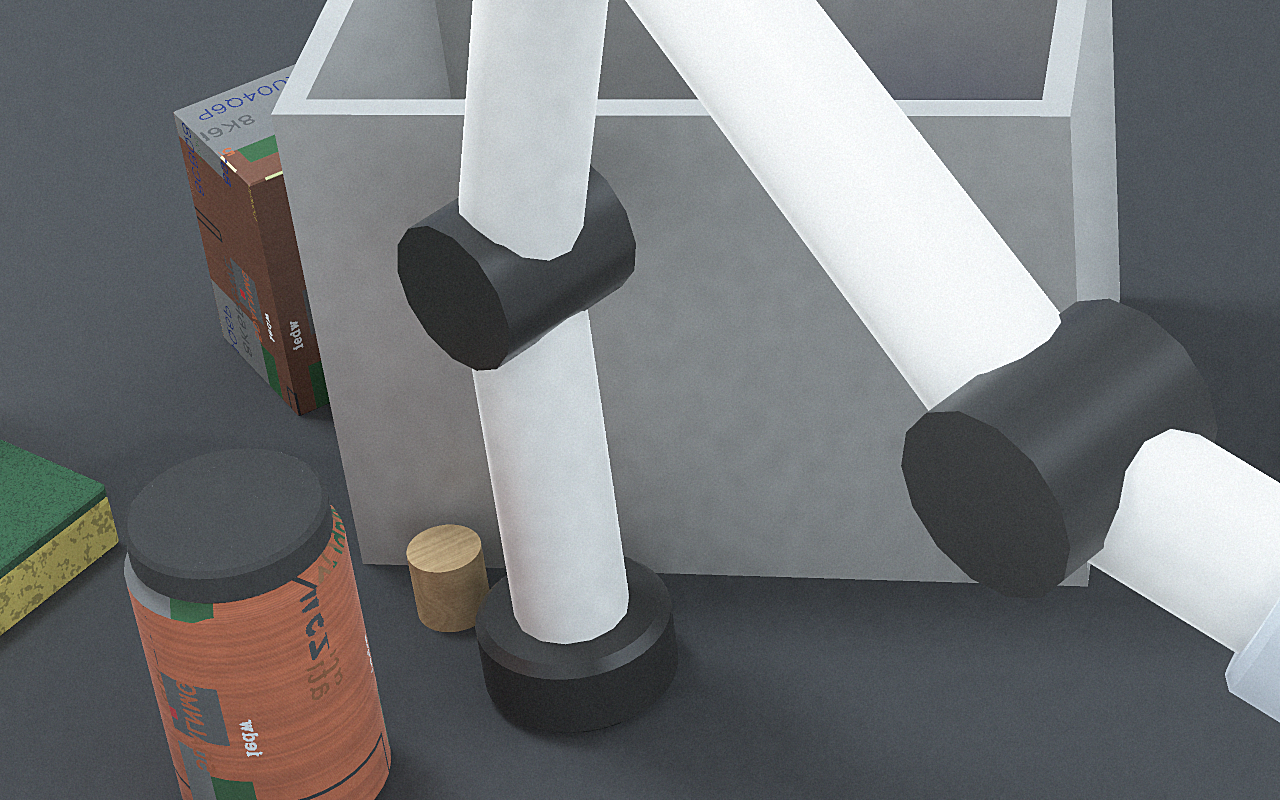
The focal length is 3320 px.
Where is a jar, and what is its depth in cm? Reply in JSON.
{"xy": [255, 631], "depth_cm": 118.2}
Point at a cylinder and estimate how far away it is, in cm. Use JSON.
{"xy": [447, 576], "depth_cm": 132.4}
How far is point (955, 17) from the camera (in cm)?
139.3
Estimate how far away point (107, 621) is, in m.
1.370
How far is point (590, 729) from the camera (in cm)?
127.8
